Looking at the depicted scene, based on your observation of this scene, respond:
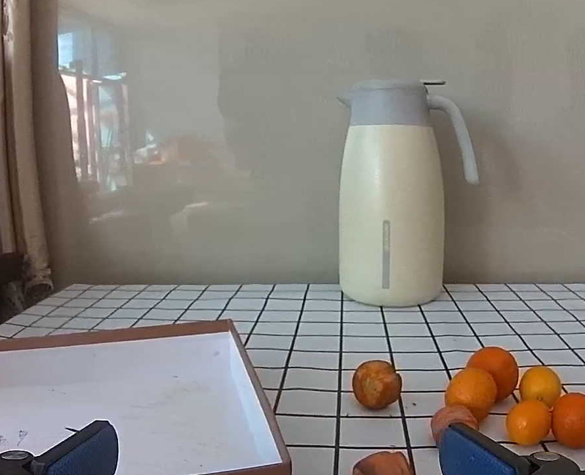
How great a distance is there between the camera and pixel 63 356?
371 millimetres

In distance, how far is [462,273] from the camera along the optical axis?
68.9 cm

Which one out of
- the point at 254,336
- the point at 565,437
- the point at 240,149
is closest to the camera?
the point at 565,437

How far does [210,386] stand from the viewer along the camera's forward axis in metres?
0.376

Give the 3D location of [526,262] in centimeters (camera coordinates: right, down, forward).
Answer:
(35.1, 2.8, 67.6)

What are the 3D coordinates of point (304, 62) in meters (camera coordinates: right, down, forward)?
(0.018, -0.253, 0.676)

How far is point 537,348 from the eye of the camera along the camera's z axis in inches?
17.09

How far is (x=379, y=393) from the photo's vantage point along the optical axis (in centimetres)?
33.1

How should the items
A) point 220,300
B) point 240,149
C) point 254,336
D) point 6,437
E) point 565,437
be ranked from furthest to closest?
point 240,149
point 220,300
point 254,336
point 6,437
point 565,437

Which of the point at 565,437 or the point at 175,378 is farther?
the point at 175,378

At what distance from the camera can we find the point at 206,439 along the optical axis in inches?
11.82

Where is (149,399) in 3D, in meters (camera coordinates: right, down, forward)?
(-0.112, 0.124, 0.354)

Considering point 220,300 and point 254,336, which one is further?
point 220,300

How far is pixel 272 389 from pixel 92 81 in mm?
586

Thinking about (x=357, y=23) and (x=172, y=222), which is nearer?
(x=357, y=23)

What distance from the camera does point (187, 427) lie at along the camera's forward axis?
0.315m

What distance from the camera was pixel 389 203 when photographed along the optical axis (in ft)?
1.823

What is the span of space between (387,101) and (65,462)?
528 mm

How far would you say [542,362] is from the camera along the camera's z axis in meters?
0.400

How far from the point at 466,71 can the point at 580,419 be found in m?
0.532

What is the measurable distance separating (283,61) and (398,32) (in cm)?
17.0

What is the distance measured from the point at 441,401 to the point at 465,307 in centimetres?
24.5

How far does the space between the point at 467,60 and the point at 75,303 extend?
654 mm
